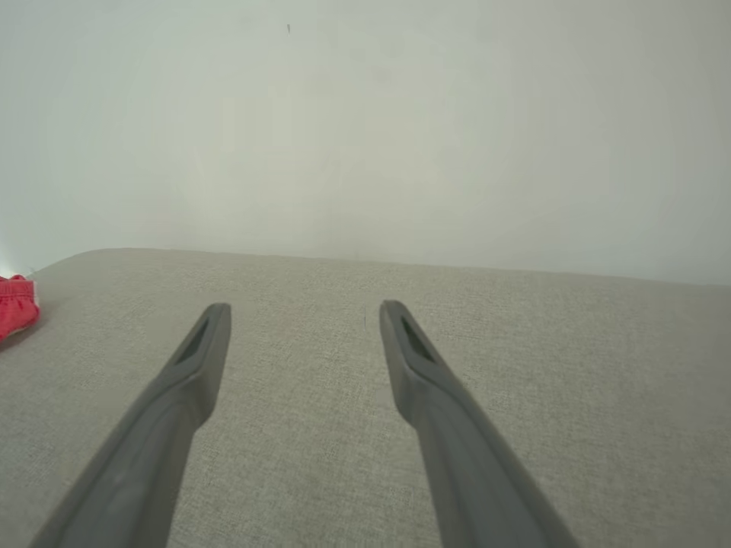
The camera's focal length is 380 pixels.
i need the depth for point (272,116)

~52.2cm

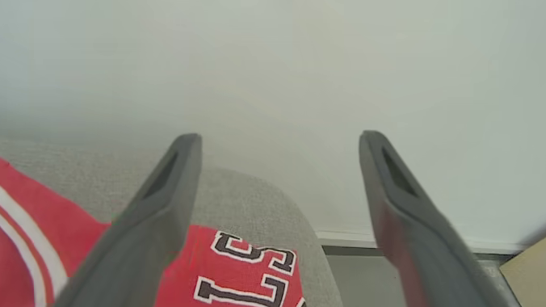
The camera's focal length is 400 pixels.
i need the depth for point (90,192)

~26.8cm

